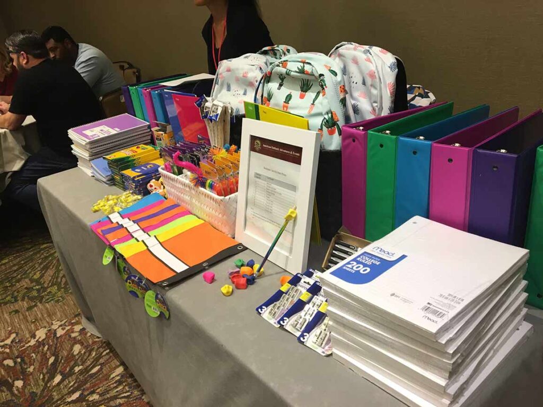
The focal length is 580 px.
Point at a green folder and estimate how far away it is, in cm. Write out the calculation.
Pixel: (388, 167)
Endpoints: (365, 238), (417, 113)
Size in pixels = sqrt((417 - 365)^2 + (238 - 113)^2) = 135 px
Actual size ≈ 31.1 cm
Distance = focal length * actual size / size in pixels = 580 * 31.1 / 135 = 133.6 cm
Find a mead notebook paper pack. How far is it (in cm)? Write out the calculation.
Pixel: (425, 275)
Endpoints: (322, 285), (526, 260)
Size in pixels = sqrt((526 - 322)^2 + (285 - 260)^2) = 206 px
Actual size ≈ 38.5 cm
Distance = focal length * actual size / size in pixels = 580 * 38.5 / 206 = 108.4 cm
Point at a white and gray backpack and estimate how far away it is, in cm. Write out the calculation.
Pixel: (308, 93)
Endpoints: (274, 63), (342, 125)
Size in pixels = sqrt((342 - 274)^2 + (125 - 63)^2) = 92 px
Actual size ≈ 23.5 cm
Distance = focal length * actual size / size in pixels = 580 * 23.5 / 92 = 148.2 cm
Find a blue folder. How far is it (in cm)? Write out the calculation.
Pixel: (421, 162)
Endpoints: (394, 226), (481, 105)
Size in pixels = sqrt((481 - 394)^2 + (226 - 105)^2) = 149 px
Actual size ≈ 32.9 cm
Distance = focal length * actual size / size in pixels = 580 * 32.9 / 149 = 128.1 cm
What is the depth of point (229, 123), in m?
1.669
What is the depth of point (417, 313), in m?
1.001
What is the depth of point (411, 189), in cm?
127.4
